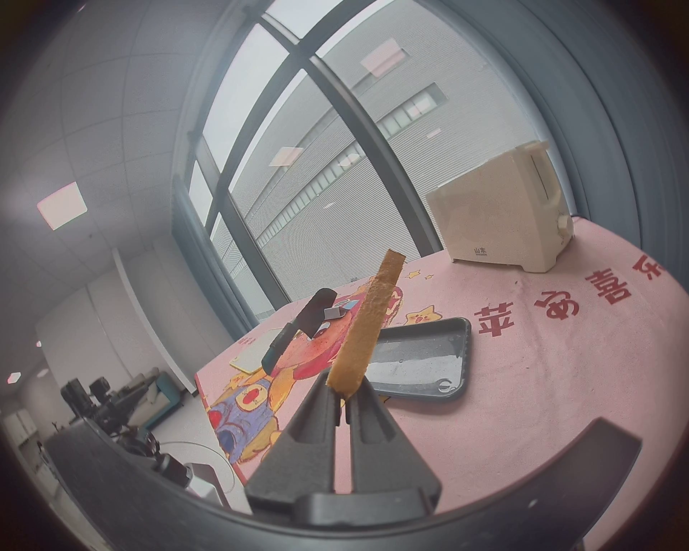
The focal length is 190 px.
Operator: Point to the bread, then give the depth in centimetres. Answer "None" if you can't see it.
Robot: (366, 326), 7.3 centimeters
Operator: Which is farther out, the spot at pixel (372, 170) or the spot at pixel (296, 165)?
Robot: spot at pixel (296, 165)
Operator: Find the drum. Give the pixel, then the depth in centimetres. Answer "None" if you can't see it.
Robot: None
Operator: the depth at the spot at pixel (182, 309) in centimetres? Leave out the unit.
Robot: 265.6
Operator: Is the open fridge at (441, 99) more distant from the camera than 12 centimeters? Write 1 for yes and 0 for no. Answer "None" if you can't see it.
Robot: None
